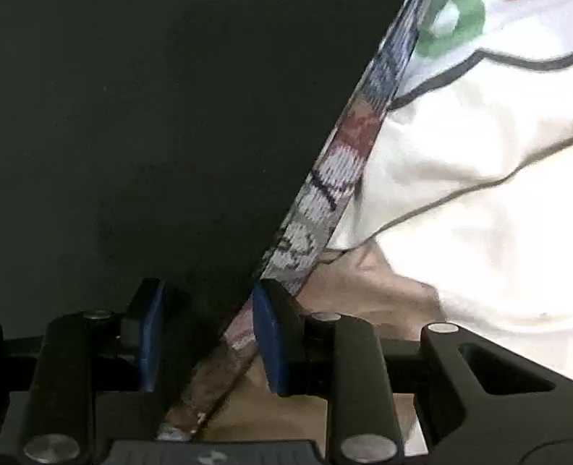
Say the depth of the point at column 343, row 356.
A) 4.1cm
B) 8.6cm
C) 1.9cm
B) 8.6cm
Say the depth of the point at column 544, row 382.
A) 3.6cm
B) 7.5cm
B) 7.5cm
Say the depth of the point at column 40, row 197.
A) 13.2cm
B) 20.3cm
B) 20.3cm
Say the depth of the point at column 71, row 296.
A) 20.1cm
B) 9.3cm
A) 20.1cm
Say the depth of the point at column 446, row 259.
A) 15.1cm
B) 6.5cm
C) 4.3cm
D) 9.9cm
A) 15.1cm
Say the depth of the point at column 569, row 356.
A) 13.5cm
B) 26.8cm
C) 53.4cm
A) 13.5cm
